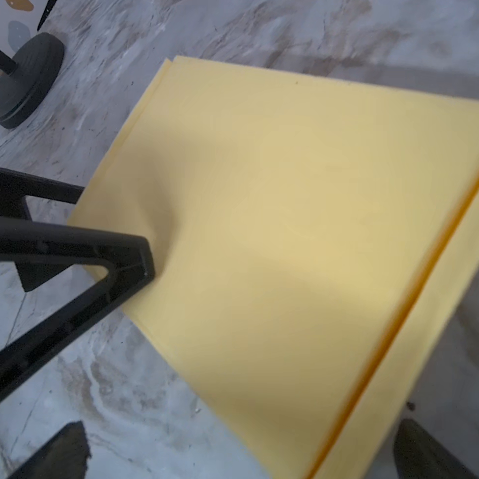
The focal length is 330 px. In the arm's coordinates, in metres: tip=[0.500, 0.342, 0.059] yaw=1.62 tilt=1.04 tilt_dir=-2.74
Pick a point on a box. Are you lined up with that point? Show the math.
Box: pixel (286, 238)
Going straight down, the gripper lands at: (236, 438)
Offset right in the image ≈ 0.022 m
Offset up in the image ≈ 0.050 m
Image right, in the arm's axes = (cos(yaw), sin(yaw)) = (cos(1.62), sin(1.62)) = (-0.049, 0.999)
Image up, in the arm's axes = (-sin(yaw), cos(yaw)) = (-0.999, -0.049)
Move = offset right × image right + offset up × image up = 0.022 × (-0.049, 0.999) + 0.050 × (-0.999, -0.049) = (-0.051, 0.020) m
New position = tip + move = (0.500, 0.342) + (-0.051, 0.020) = (0.449, 0.362) m
Distance to move = √((-0.051)² + 0.020²) = 0.055 m
Lined up (within 0.02 m)? 0.055 ≥ 0.02, so no
